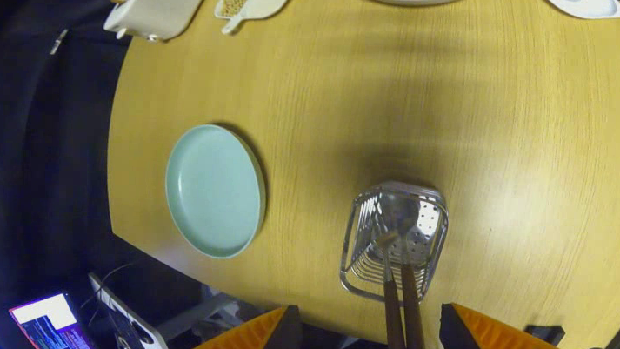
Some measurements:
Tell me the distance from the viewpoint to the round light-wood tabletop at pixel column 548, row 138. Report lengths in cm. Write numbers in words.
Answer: Twenty-one centimetres.
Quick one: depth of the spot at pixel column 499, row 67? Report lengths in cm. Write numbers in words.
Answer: Twenty-four centimetres.
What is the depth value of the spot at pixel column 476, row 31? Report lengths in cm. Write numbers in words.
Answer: Twenty-five centimetres.
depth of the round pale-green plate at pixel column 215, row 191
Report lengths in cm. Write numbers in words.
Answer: Forty-one centimetres.
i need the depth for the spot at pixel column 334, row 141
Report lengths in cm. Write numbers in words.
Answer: Thirty-two centimetres.
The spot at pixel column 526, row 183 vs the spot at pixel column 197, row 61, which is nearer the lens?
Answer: The spot at pixel column 526, row 183.
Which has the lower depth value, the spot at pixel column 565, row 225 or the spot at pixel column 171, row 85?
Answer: The spot at pixel column 565, row 225.
